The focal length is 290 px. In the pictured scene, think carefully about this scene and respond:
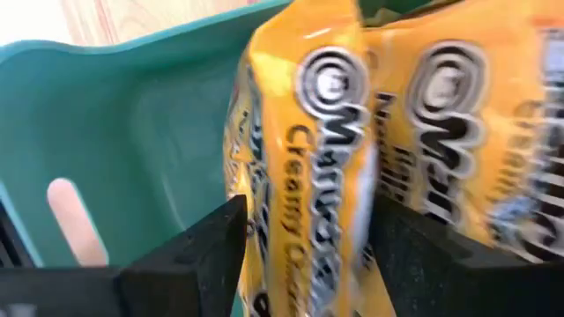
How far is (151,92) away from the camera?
0.170 m

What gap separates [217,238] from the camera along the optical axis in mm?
70

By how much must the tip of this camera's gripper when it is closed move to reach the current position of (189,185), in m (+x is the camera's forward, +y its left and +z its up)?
(0.075, 0.070, 0.002)

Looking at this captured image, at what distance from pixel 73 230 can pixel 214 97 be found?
0.134 meters

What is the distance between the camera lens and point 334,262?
3.29 inches

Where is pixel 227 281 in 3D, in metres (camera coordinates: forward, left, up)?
(0.077, 0.015, -0.033)

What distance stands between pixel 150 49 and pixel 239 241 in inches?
3.73

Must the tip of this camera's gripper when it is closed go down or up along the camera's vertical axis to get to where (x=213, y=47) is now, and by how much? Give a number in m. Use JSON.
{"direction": "up", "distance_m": 0.074}

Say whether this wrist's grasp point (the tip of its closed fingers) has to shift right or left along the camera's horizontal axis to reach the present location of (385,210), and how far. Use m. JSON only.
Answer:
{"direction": "right", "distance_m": 0.021}

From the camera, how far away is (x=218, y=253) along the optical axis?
7.0 cm

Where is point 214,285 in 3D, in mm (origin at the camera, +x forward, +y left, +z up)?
(67, 16, -30)

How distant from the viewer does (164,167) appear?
0.182 metres

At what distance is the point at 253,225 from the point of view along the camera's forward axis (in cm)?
9.4

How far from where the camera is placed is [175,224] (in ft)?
0.625

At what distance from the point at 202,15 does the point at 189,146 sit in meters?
0.075

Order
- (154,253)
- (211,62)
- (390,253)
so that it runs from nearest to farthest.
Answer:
(154,253)
(390,253)
(211,62)

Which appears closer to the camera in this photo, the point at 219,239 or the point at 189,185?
the point at 219,239

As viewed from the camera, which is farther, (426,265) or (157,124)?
(157,124)

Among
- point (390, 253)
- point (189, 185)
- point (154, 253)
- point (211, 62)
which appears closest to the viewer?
point (154, 253)

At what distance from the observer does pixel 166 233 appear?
188 millimetres

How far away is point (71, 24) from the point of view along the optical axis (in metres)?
0.161

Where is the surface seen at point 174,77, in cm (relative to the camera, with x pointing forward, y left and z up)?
(16.6, 6.3, 4.7)

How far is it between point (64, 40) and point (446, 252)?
0.208m

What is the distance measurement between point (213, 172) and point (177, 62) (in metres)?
0.067

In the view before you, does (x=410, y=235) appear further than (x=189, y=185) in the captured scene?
No

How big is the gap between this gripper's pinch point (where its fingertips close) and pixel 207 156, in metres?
0.092

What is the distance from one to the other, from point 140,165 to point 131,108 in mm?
35
